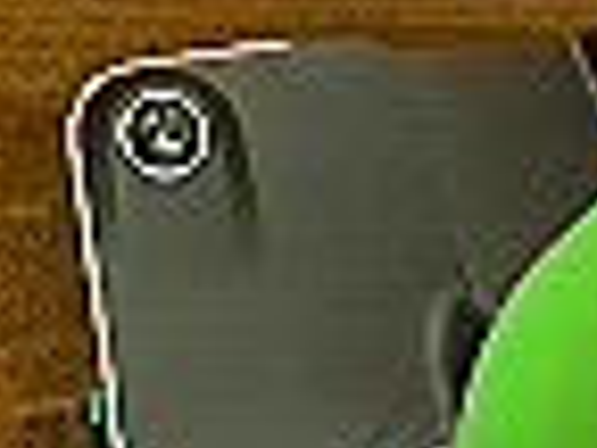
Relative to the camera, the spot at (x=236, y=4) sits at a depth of 80.9 cm.
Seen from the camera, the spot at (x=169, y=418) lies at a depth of 42.8 cm.
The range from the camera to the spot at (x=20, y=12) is 75.7 cm.
